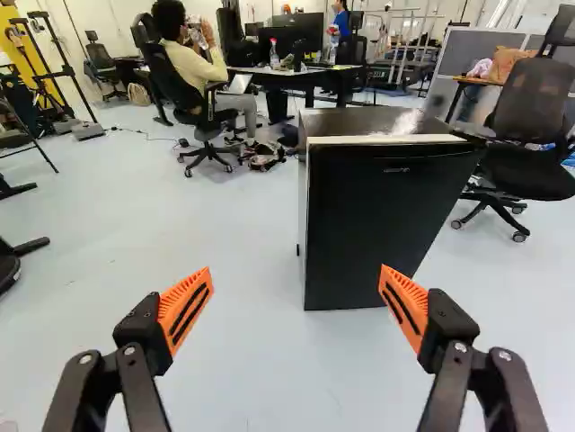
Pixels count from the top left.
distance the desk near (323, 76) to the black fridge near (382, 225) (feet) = 6
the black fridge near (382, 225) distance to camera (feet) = 2
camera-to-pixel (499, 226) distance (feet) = 5
